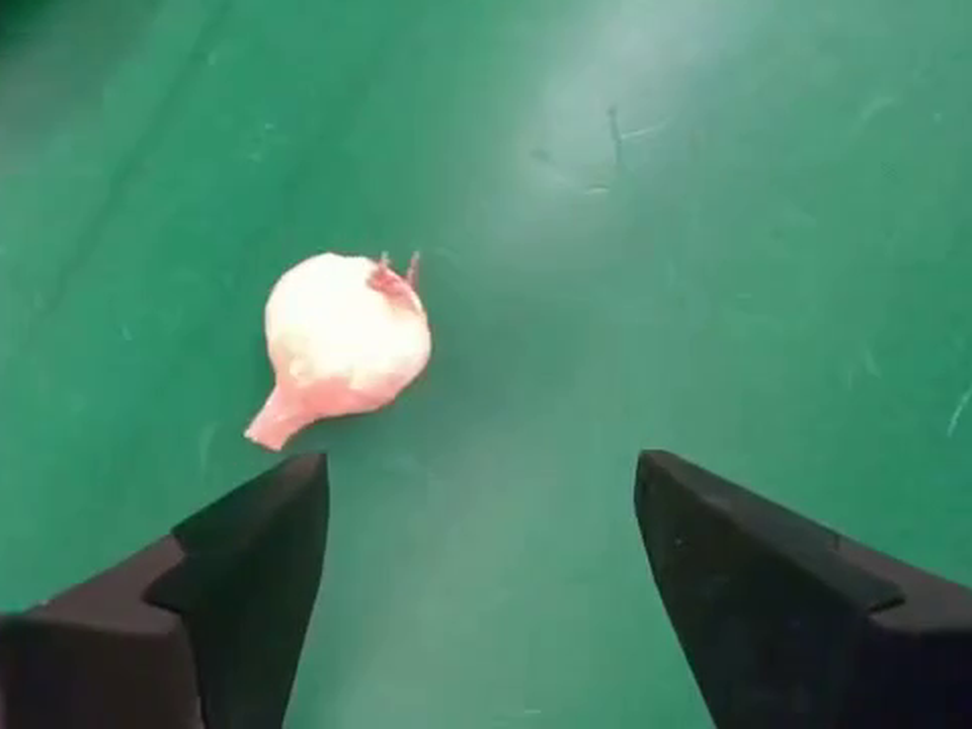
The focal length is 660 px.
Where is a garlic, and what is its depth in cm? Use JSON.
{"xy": [341, 347], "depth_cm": 15.8}
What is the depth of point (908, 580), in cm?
6.4
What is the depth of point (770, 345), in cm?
20.9
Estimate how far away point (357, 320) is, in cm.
15.9
